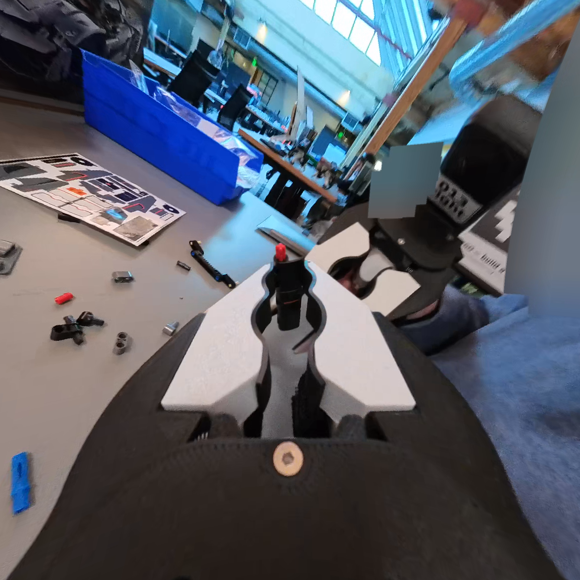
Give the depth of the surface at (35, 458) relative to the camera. 4.7 inches
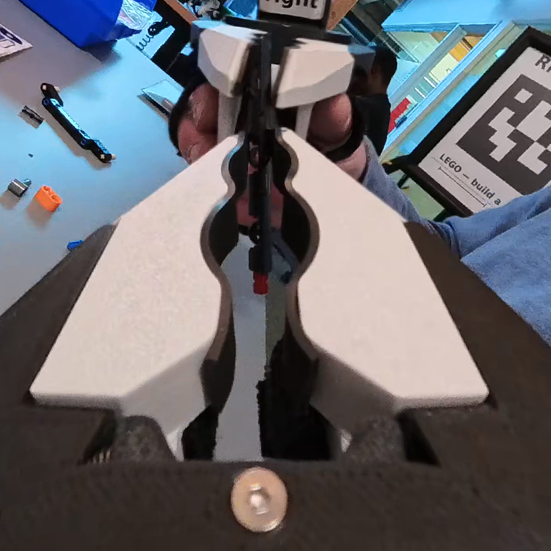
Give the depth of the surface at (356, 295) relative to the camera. 3.2 inches
